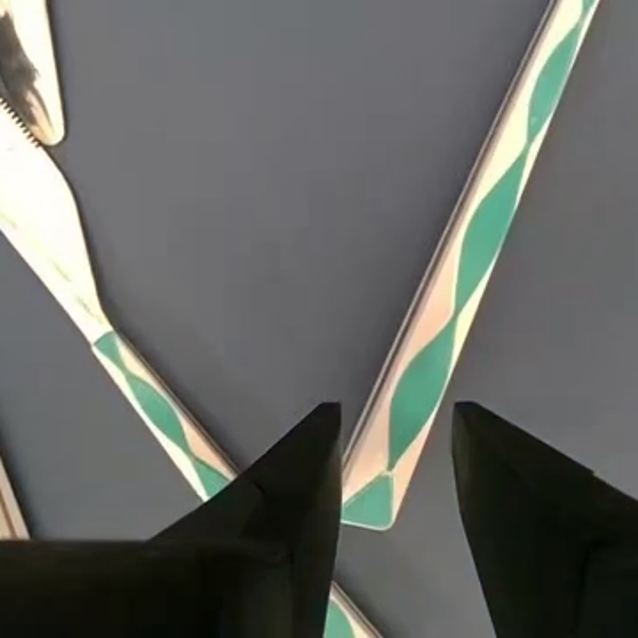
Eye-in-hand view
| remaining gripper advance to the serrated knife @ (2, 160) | 0.032 m. |
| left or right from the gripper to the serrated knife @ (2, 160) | Left. |
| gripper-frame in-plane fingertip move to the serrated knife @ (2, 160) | 0.084 m left, then 0.047 m up. |
